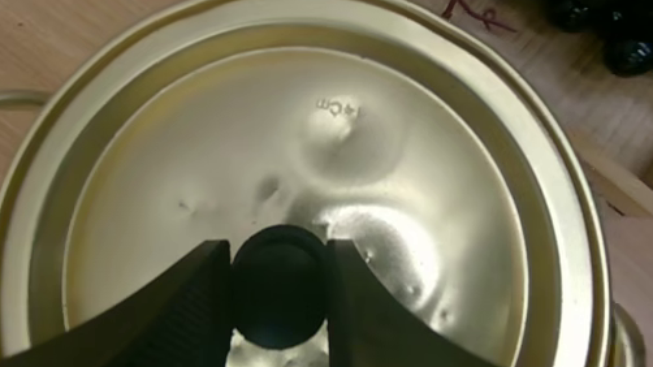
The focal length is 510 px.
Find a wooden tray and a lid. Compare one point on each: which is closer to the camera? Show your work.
Wooden tray: at (640, 130), depth ~ 22.3 cm
Lid: at (328, 109), depth ~ 15.2 cm
Compare the depths: 15.2 < 22.3
Answer: lid
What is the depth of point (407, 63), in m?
0.15
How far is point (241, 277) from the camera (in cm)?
12.2
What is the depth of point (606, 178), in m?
0.21
